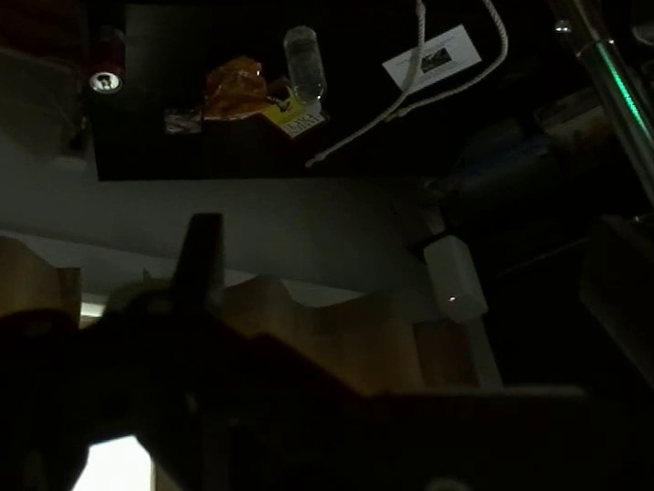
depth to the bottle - 4 ft
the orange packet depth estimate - 4 ft
